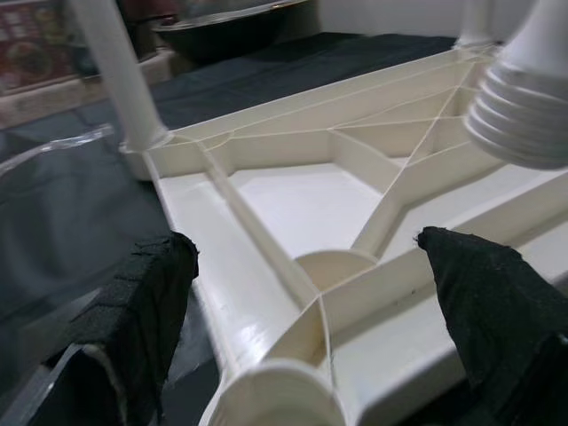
Of the two, pixel (256, 258) and pixel (118, 39), the farther is pixel (118, 39).
The direct distance between pixel (60, 147) and pixel (179, 166) works out to 26.8 centimeters.
Of pixel (60, 147) and pixel (209, 205), the more remote from the camera is pixel (60, 147).
Between pixel (346, 27) and pixel (58, 196), the one that lies farther from the camera is pixel (346, 27).
Relative to the camera, pixel (179, 166) sits at a depth of 35.5 centimeters.
distance from pixel (256, 258) to pixel (346, 27) is roughly 78.7 centimeters
